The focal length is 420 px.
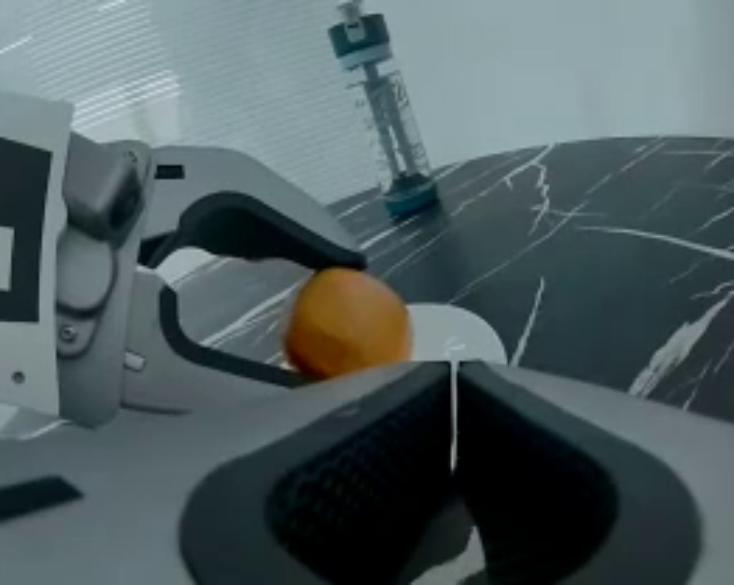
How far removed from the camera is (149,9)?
0.98m

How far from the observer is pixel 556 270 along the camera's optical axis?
0.945 ft

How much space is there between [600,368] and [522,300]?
3.32 inches

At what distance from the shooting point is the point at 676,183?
307 mm

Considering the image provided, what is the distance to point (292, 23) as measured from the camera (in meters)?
1.06

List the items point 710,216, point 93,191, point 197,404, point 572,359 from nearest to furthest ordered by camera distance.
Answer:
point 93,191
point 197,404
point 572,359
point 710,216

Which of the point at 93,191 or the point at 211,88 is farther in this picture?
the point at 211,88

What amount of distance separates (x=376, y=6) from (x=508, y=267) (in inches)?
40.39

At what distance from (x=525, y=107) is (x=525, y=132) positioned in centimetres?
5.5

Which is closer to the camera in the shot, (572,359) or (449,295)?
(572,359)

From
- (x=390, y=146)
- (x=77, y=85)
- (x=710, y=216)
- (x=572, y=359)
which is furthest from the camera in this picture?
(x=77, y=85)

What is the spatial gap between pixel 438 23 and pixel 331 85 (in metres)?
0.43

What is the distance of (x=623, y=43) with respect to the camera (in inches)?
18.16

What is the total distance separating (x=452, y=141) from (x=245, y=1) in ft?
2.37

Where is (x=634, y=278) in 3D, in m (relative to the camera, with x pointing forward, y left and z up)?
(0.241, -0.169, 0.000)

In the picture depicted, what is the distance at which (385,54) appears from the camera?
1.403ft

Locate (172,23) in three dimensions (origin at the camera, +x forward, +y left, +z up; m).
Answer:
(1.011, 0.586, 0.698)

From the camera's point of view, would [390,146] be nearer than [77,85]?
Yes

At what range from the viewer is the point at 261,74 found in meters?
1.11

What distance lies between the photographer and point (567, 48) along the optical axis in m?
0.56

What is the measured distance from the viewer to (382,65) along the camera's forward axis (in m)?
0.43

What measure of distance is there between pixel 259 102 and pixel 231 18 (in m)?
0.26

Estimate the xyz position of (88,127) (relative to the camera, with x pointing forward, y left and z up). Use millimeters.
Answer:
(1098, 823, 411)
